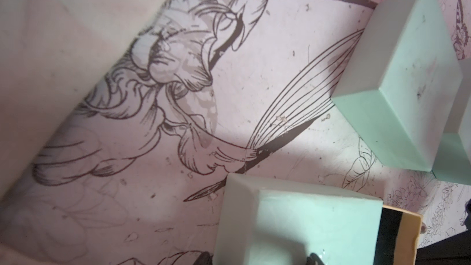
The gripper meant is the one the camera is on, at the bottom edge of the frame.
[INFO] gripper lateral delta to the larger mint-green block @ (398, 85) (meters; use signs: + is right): 0.087
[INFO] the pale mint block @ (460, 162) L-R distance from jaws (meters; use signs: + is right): 0.206
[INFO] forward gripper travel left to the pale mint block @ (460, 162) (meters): 0.111
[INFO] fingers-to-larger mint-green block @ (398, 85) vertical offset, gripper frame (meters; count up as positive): 0.069
